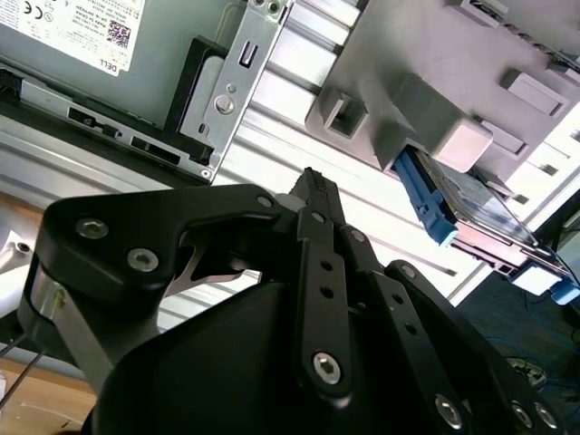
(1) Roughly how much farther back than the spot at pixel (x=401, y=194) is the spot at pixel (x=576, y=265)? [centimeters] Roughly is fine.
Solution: 91
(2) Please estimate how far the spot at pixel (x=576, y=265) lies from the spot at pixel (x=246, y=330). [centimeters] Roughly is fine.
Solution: 163
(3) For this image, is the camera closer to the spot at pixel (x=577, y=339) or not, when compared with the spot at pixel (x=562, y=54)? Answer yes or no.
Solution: no
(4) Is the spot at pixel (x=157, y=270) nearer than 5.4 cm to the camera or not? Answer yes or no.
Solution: no
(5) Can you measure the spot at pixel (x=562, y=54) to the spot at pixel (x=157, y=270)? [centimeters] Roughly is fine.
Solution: 36
